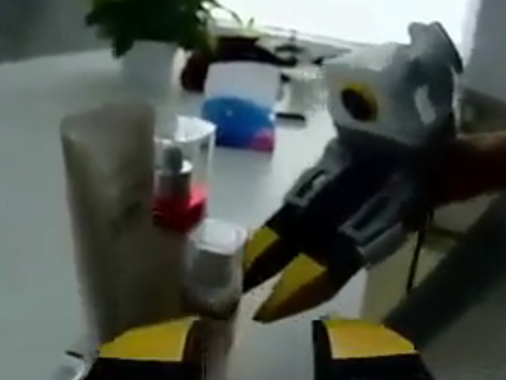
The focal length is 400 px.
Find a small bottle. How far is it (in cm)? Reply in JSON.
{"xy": [214, 244], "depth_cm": 18.2}
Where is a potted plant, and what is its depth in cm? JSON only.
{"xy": [152, 10], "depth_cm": 88.7}
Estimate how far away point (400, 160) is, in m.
0.235
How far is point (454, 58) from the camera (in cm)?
20.9
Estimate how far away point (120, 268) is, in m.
0.150
